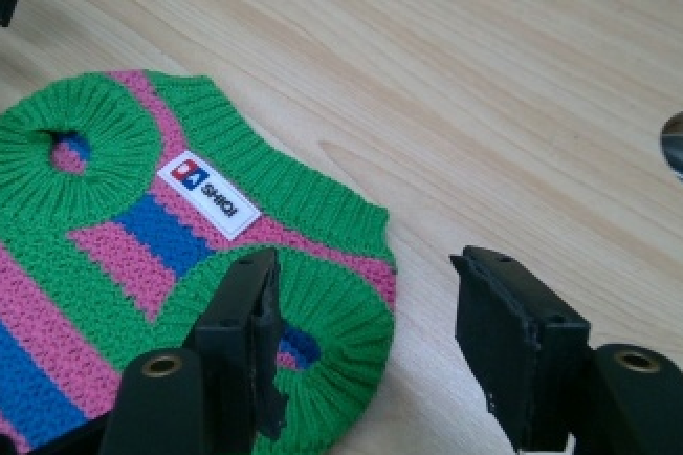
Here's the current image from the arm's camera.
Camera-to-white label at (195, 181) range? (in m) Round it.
0.16
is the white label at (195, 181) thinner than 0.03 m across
yes
